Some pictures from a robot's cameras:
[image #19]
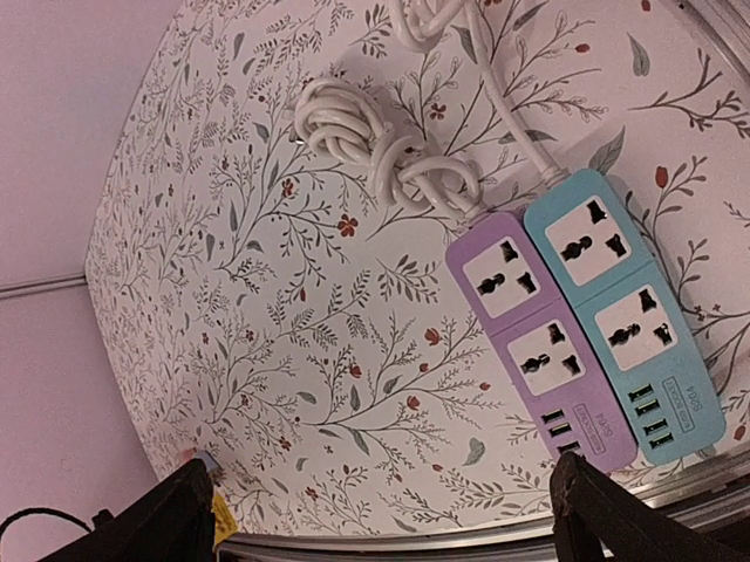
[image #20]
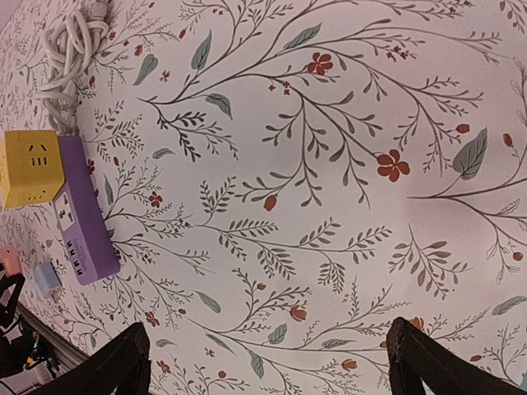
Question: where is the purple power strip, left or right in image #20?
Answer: left

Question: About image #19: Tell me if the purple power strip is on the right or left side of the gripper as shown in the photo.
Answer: right

